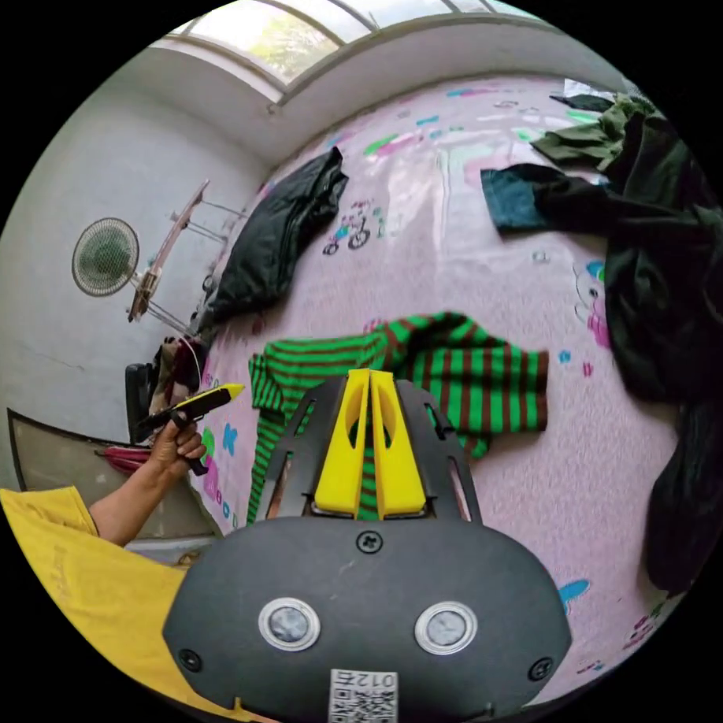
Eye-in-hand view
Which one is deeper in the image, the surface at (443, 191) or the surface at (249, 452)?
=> The surface at (249, 452).
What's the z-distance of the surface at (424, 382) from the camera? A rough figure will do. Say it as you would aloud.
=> Eight inches.
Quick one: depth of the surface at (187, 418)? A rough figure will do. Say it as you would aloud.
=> Ten inches.
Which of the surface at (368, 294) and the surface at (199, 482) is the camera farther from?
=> The surface at (199, 482).
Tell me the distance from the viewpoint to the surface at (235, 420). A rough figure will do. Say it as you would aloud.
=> Nineteen inches.
